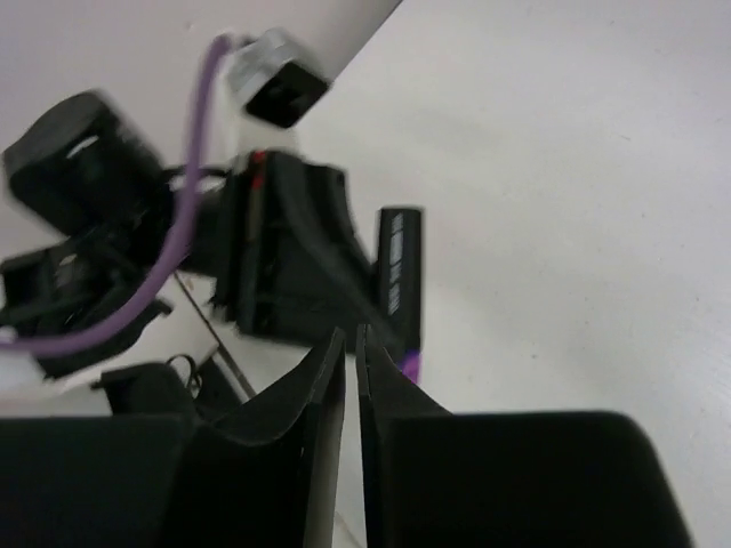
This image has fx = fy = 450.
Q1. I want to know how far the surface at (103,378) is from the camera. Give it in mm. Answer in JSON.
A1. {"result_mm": 373}

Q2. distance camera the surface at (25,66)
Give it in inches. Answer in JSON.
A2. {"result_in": 18.5}

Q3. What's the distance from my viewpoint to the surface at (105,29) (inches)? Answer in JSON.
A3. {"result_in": 19.5}

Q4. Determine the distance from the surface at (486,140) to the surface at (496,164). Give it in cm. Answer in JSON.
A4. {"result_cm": 3.6}

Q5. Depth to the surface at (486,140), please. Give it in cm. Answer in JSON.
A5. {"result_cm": 47.7}

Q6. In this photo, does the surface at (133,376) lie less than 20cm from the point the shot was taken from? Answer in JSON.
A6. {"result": false}

